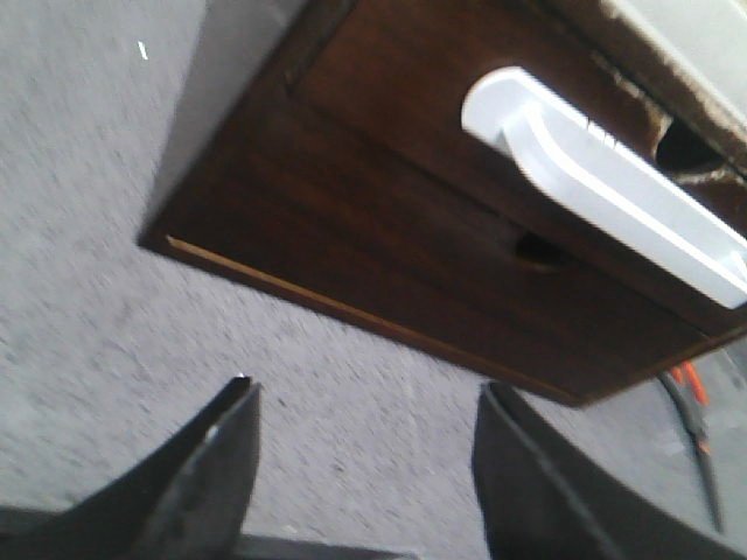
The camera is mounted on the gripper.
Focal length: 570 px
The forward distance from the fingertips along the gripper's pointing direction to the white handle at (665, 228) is 0.14 m.
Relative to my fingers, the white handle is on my right.
